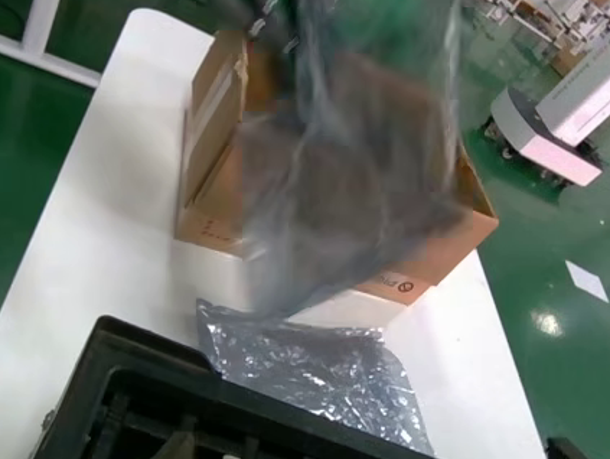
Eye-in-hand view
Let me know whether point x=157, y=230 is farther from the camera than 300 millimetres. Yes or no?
Yes.
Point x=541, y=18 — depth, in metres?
Around 6.167 metres.
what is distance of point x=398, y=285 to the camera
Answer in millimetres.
Close to 680 millimetres.
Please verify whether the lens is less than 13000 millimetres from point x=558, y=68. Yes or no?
Yes.
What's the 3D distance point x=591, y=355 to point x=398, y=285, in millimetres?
Just about 2084 millimetres.
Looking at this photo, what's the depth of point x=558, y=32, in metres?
Somewhere near 6.050 metres.
